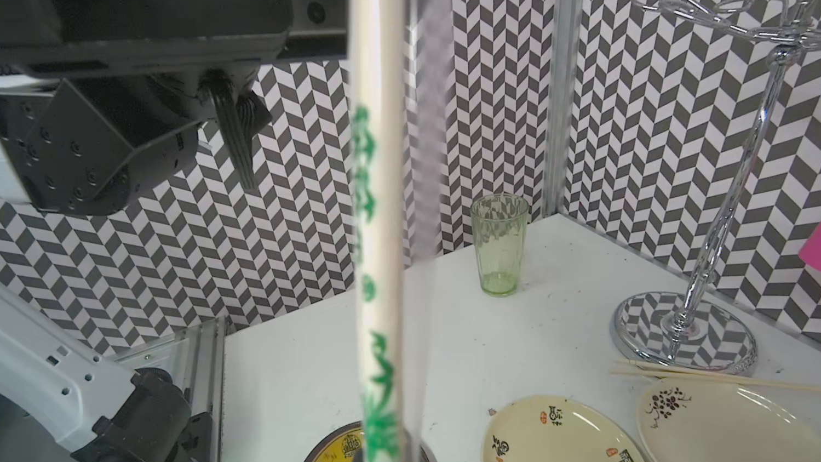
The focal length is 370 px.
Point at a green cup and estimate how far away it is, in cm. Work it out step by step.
Pixel: (499, 245)
Edge pixels: (474, 240), (522, 248)
Size in pixels = sqrt((522 - 474)^2 + (248 - 240)^2) = 49 px
True size ≈ 7.1 cm
Distance from the camera = focal length * true size / size in pixels = 370 * 7.1 / 49 = 53.6 cm
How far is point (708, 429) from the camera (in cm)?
38.4
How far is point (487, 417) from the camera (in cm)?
43.8
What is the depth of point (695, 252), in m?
0.542
